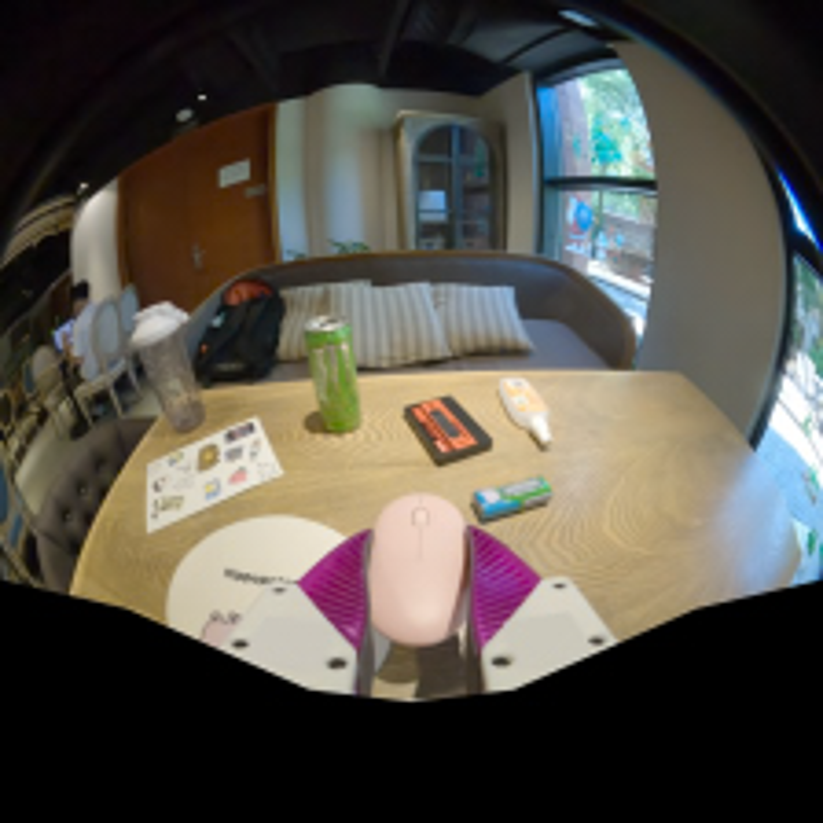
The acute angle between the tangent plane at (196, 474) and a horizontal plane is 1 deg.
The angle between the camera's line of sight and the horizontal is 35 deg.
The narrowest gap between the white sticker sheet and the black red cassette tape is 17.6 centimeters.
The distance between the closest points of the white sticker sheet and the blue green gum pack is 23.0 centimeters.
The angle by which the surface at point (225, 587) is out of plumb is 89 deg.
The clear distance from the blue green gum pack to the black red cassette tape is 6.5 centimeters.
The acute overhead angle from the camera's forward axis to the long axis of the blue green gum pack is 80 deg.
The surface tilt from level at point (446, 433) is 0 deg.
